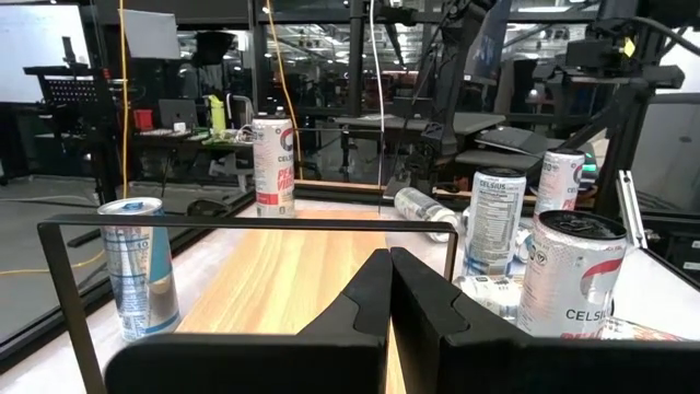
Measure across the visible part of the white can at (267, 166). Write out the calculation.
True size ≈ 5.6 cm
Edge pixels: (253, 167), (293, 166)
Size in the image = √((293 − 253)² + (167 − 166)²) = 40 px
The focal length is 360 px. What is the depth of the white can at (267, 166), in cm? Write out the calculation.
Depth = focal length × true size ÷ size in the image = 360 × 5.6 ÷ 40 = 50.4 cm
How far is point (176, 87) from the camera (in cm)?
341.6
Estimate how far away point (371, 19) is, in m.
1.093
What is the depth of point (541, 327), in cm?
25.5
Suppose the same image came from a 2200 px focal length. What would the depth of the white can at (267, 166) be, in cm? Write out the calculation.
Depth = focal length × true size ÷ size in the image = 2200 × 5.6 ÷ 40 = 308.0 cm
